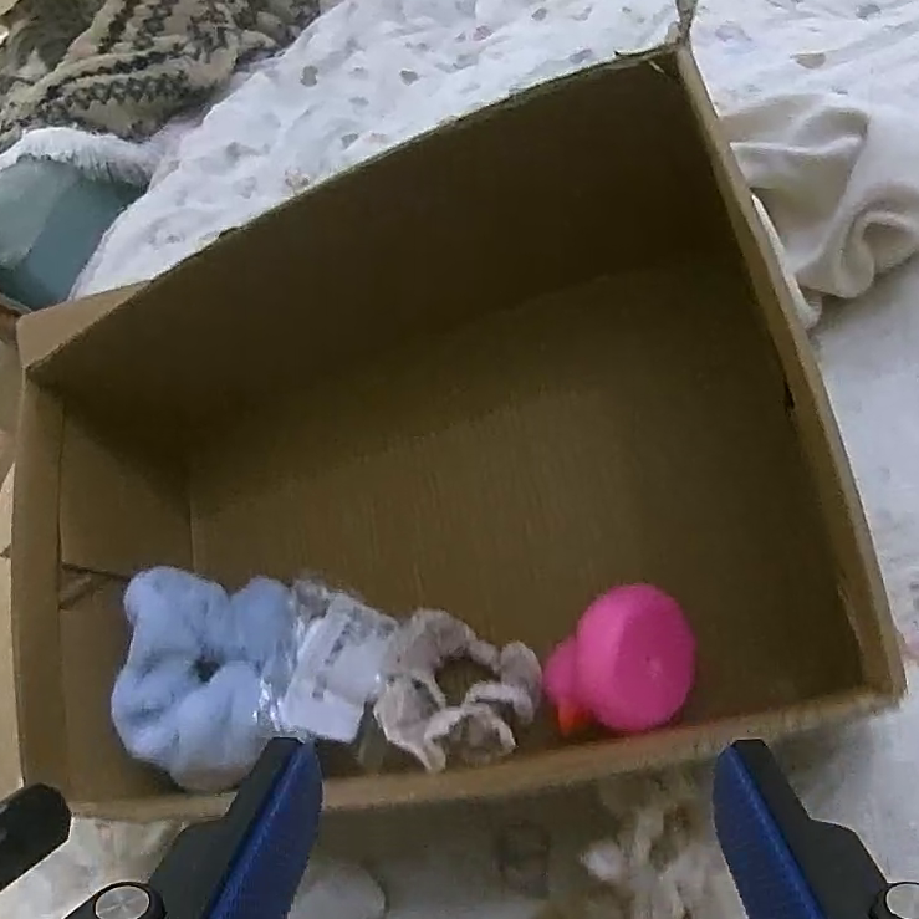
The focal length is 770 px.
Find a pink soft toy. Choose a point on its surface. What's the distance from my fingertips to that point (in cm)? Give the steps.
Where the fingertips would meet: pixel (528, 771), depth ≈ 12.9 cm
Pink soft toy: pixel (629, 660), depth ≈ 22.4 cm
Ahead = object depth − fingertip depth = 22.4 − 12.9 = 9.5 cm
Right of the fingertips ≈ 3.1 cm
Down from the fingertips ≈ -0.7 cm
Distance = √(ahead² + right² + down²) = √(9.5² + 3.1² + (-0.7)²) = 10.0 cm
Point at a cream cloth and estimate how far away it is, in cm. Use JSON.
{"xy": [851, 194], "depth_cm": 24.9}
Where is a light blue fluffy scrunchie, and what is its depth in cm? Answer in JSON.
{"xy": [192, 679], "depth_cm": 27.1}
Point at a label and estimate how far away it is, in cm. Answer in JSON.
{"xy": [330, 660], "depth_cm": 27.9}
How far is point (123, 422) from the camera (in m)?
0.320
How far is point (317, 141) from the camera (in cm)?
62.2
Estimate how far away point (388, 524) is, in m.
0.305
